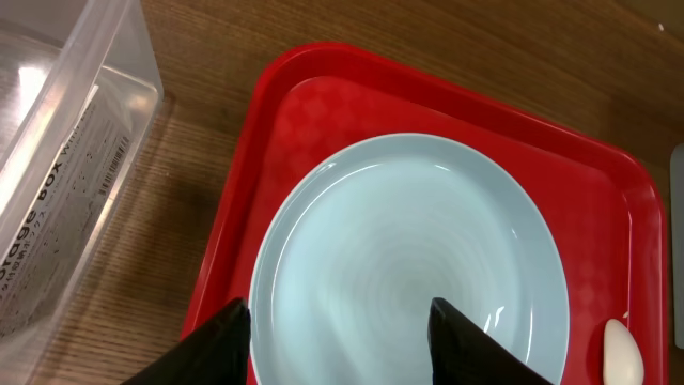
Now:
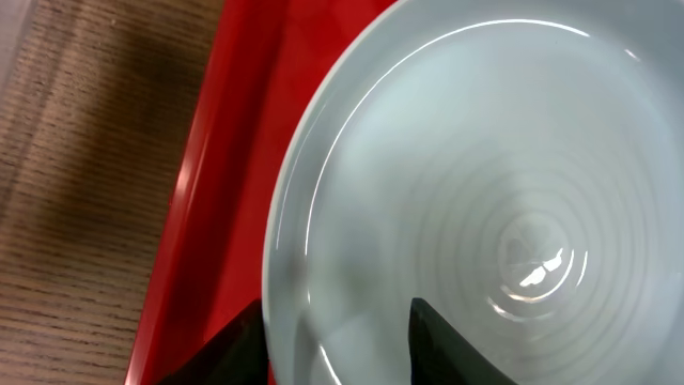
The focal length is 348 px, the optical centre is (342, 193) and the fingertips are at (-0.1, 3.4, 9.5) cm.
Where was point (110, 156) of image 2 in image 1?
[161, 247]
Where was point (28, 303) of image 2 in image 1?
[107, 336]
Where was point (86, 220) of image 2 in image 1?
[144, 285]
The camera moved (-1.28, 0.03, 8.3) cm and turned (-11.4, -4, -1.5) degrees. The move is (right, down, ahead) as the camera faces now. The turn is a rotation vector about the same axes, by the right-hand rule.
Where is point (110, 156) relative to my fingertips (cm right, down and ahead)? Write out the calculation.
In image 1: (161, 247)
Lens distortion: small
Corrected for the turn = (161, 247) rotated by (11.4, 4, 1.5) degrees = (192, 172)
Shift in x = 192 - 110 = 82 px
Pixels from centre = 192 - 342 = -150 px
Depth = (focal length * move right - pixels from centre * move ahead) / shift = (348 * (-1.28) - (-150) * 8.3) / 82 = (-445.44 - (-1245)) / 82 = 799.56 / 82 = 9.8 cm
Right of the camera = (x - centre x) * depth / focal length = (110 - 342) * 9.8 / 348 = -6.5 cm
Down from the camera = (y - centre y) * depth / focal length = (156 - 193) * 9.8 / 348 = -1.0 cm
Offset = (right, down, depth) - fingertips = (-6.5, -1.0, 9.8) - (-0.1, 3.4, 9.5) = (-6.4, -4.4, 0.3) cm
Between the fingers? no
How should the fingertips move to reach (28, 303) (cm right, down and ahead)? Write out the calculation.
In image 1: (107, 336)
Lens distortion: small
Corrected for the turn = (107, 336) rotated by (11.4, 4, 1.5) degrees = (150, 251)
Shift in x = 150 - 28 = 122 px
Pixels from centre = 150 - 342 = -192 px
Depth = (focal length * move right - pixels from centre * move ahead) / shift = (348 * (-1.28) - (-192) * 8.3) / 122 = (-445.44 - (-1593.6)) / 122 = 1148.16 / 122 = 9.4 cm
Right of the camera: about -8.7 cm
Down from the camera: about 3.0 cm
Offset = (right, down, depth) - fingertips = (-8.7, 3.0, 9.4) - (-0.1, 3.4, 9.5) = (-8.6, -0.4, -0.1) cm
Between the fingers? no
